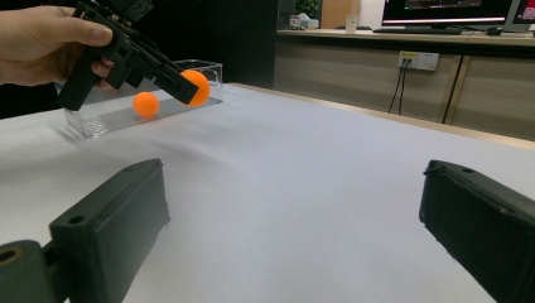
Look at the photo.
The orange ball at column 145, row 104 measures 3.7 centimeters across.
